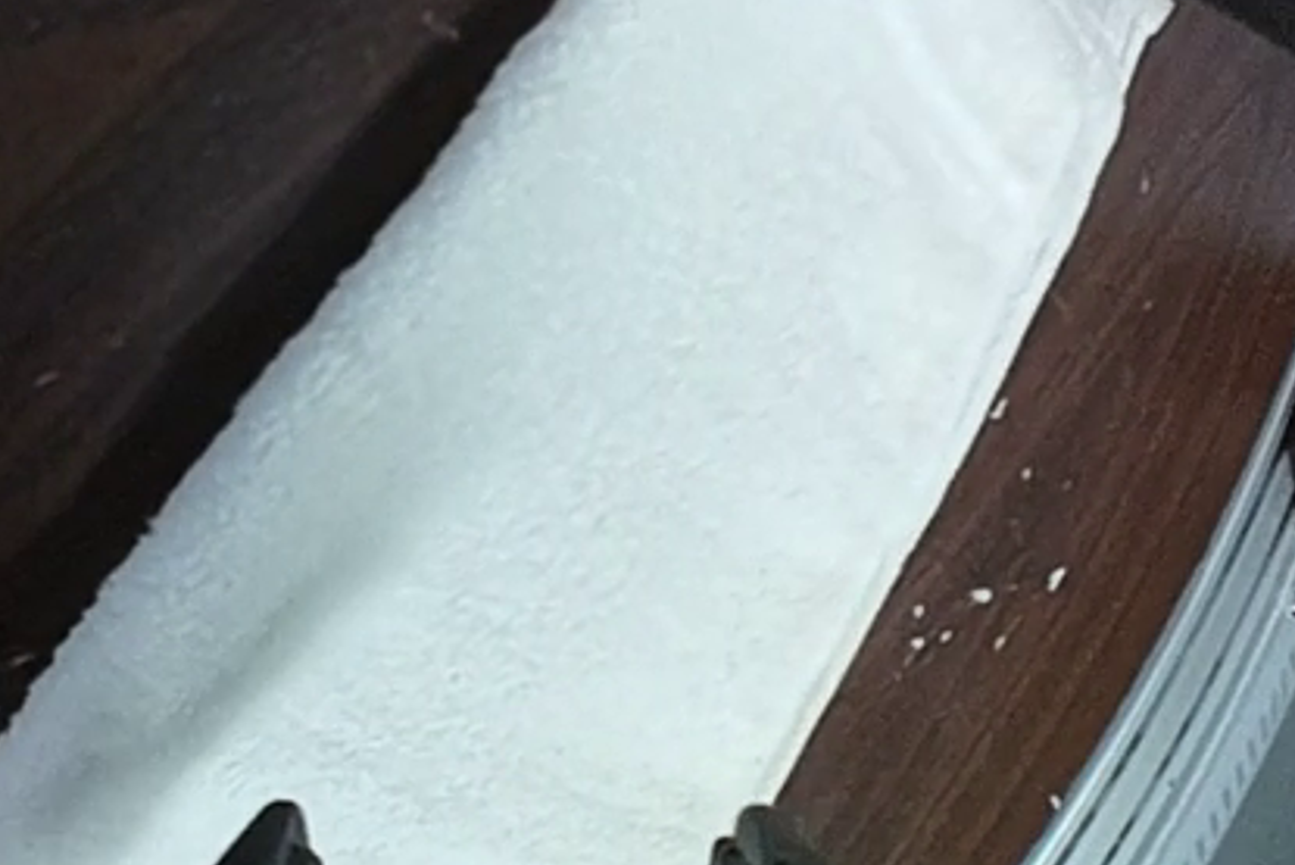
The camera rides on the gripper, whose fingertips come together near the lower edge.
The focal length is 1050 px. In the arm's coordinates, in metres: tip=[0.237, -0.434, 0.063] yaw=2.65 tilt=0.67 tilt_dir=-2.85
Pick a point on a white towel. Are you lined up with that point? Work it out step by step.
White towel: pixel (519, 576)
Where the gripper would land, going straight down: (354, 719)
Offset right in the picture ≈ 0.025 m
Offset up in the picture ≈ 0.018 m
Picture right, in the arm's axes = (cos(yaw), sin(yaw)) = (cos(2.65), sin(2.65)) = (-0.882, 0.472)
Picture up, in the arm's axes = (-sin(yaw), cos(yaw)) = (-0.472, -0.882)
Move = offset right * picture right + offset up * picture up = 0.025 * (-0.882, 0.472) + 0.018 * (-0.472, -0.882) = (-0.031, -0.004) m
Target = tip + move = (0.237, -0.434) + (-0.031, -0.004) = (0.206, -0.438) m
Distance to move = sqrt((-0.031)^2 + (-0.004)^2) = 0.031 m
Lined up (within 0.02 m)? 0.031 >= 0.02, so no
